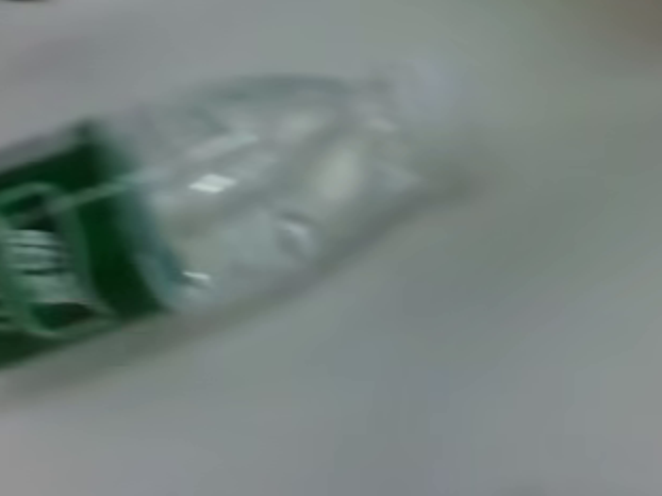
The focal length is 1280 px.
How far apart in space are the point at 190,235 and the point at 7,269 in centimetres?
5.1

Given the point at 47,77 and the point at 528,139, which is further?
the point at 47,77

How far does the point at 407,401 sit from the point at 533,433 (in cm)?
3.7

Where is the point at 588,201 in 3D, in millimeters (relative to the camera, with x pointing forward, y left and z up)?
(382, -77, 14)

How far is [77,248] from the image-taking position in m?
0.35

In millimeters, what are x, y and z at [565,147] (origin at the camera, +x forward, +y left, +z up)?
(396, -73, 31)

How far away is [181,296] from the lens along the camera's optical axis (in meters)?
0.37

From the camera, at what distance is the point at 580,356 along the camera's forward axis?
0.35 metres

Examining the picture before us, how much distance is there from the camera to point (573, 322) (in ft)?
1.18

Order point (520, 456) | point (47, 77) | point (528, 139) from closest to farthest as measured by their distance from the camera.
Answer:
point (520, 456), point (528, 139), point (47, 77)

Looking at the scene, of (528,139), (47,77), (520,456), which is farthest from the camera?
(47,77)

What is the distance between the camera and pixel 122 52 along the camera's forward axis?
0.47 meters

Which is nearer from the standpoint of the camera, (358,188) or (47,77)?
(358,188)

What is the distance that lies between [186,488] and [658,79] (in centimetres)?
19.1

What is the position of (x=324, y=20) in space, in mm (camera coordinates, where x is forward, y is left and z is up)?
(456, 2, 81)

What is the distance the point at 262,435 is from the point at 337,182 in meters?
0.09

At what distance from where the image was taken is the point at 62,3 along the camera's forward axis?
495 millimetres

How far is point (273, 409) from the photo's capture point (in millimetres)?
367

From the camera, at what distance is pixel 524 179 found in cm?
39.2

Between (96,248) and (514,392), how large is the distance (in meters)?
0.12

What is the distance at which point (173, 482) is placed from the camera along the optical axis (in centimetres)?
36.1

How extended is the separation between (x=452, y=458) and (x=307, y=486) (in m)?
0.04
